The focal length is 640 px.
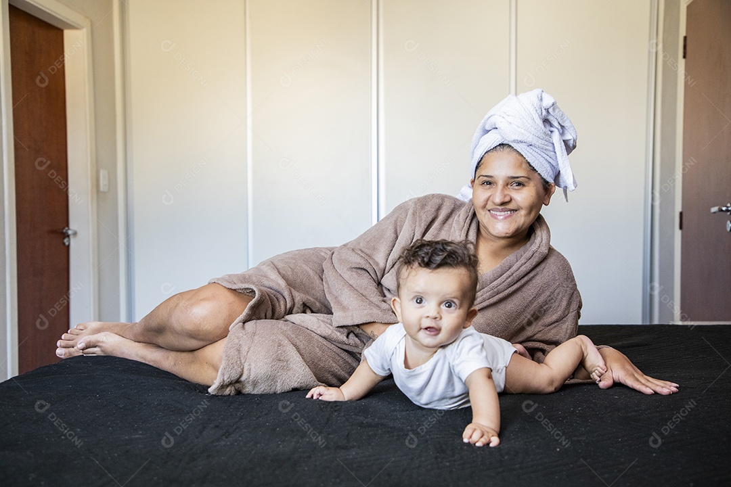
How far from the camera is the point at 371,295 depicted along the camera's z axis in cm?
168

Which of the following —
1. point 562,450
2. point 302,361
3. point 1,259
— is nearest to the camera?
point 562,450

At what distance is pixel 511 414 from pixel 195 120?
3.10m

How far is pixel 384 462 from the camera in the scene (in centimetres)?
97

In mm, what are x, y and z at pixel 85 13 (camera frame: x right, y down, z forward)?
(-1533, -1258, 3496)

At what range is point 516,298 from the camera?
167cm

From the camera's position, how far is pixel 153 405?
1.30m

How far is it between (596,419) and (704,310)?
2766mm

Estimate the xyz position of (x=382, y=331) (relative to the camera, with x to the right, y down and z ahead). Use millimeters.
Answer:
(43, 219, 1598)

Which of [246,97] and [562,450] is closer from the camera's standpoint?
[562,450]

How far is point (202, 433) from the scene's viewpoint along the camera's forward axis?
3.61ft

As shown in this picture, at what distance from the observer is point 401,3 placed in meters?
3.69

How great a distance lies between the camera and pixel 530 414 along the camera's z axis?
1.24 metres

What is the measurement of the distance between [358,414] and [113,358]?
33.8 inches

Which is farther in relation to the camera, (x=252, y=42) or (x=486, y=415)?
(x=252, y=42)

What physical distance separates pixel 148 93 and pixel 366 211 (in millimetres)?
1505

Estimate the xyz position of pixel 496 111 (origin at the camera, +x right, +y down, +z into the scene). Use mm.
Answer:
(347, -350, 1689)

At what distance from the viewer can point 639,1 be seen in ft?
11.6

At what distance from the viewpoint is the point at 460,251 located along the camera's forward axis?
3.99ft

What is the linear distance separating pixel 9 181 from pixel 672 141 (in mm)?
3436

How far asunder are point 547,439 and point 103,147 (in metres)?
3.31

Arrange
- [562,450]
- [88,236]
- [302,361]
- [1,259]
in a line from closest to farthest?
[562,450], [302,361], [1,259], [88,236]

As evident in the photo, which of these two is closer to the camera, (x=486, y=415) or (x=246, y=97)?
(x=486, y=415)
